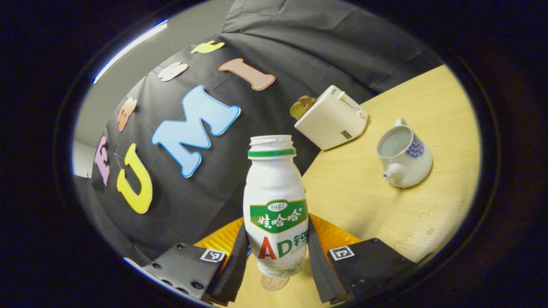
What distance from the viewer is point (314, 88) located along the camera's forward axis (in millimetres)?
613

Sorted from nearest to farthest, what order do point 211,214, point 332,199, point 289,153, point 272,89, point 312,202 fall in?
1. point 289,153
2. point 332,199
3. point 312,202
4. point 211,214
5. point 272,89

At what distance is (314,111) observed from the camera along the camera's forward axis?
390mm

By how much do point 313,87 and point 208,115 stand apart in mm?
537

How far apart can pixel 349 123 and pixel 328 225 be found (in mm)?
374

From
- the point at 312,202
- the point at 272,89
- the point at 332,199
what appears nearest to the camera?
the point at 332,199

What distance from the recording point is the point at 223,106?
51.2 cm

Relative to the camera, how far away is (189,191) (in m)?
0.460

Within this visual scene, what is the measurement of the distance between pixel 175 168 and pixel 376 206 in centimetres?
66.2

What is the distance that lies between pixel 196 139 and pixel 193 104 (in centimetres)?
19.5

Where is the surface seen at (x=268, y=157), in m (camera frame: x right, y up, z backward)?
(-0.003, 0.000, -0.097)

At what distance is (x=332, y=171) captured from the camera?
427 millimetres

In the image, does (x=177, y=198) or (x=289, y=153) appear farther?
(x=177, y=198)

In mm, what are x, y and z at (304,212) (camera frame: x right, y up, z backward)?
(26, -52, -103)

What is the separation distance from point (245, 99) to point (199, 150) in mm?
310

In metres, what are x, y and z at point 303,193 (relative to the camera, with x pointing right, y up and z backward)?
(0.024, -0.034, -0.105)

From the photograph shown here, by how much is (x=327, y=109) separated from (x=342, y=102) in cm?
6.0

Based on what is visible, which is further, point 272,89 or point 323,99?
point 272,89

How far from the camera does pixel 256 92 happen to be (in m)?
0.552

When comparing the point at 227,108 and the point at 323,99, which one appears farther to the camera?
the point at 227,108

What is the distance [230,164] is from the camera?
1.629ft

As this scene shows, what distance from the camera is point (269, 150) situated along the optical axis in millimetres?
97

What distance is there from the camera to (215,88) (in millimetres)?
523
